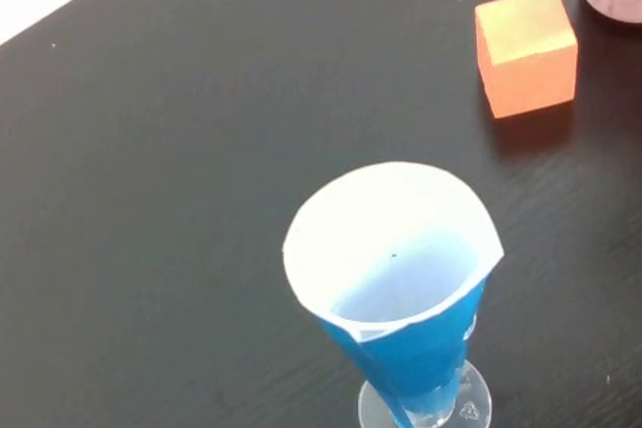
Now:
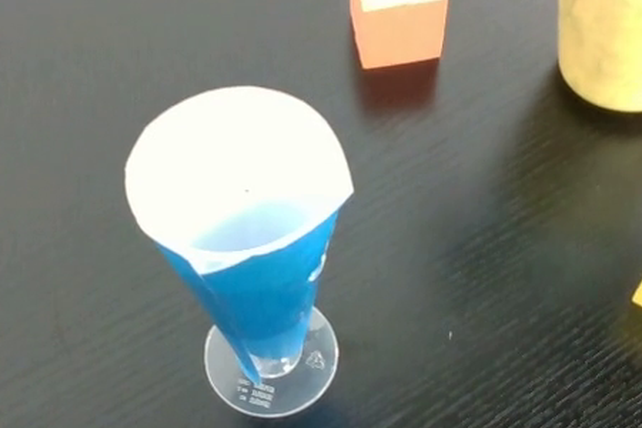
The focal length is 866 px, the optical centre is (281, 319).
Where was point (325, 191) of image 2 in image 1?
[473, 252]
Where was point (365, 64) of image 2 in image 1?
[497, 114]
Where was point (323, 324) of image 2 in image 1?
[474, 375]
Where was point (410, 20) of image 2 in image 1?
[540, 68]
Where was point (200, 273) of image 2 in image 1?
[359, 341]
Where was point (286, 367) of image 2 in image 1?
[440, 420]
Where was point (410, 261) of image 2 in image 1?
[558, 306]
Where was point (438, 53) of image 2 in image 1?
[571, 96]
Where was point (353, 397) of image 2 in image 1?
out of view
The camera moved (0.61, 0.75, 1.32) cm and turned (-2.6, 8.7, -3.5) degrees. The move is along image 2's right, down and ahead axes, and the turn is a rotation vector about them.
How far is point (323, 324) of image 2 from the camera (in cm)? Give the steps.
Match in image 1: (474, 375)
Lens distortion: small
Corrected for the turn = (474, 375) rotated by (2.6, -8.7, 3.5) degrees = (337, 342)
Disparity in y = 342 − 324 = 18 px
Pixels from centre = 342 − 319 = 23 px
Depth = (focal length × move down − pixels from centre × move ahead) ÷ disparity = (866 × 0.75 − 23 × 1.32) ÷ 18 = (649.5 − 30.36) ÷ 18 = 619.14 ÷ 18 = 34.4 cm
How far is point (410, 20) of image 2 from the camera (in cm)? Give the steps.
Match in image 1: (540, 68)
Lens distortion: small
Corrected for the turn = (540, 68) rotated by (2.6, -8.7, 3.5) degrees = (420, 46)
Disparity in y = 46 − 20 = 26 px
Pixels from centre = 46 − 319 = -273 px
Depth = (focal length × move down − pixels from centre × move ahead) ÷ disparity = (866 × 0.75 − (-273) × 1.32) ÷ 26 = (649.5 − (-360.36)) ÷ 26 = 1009.86 ÷ 26 = 38.8 cm
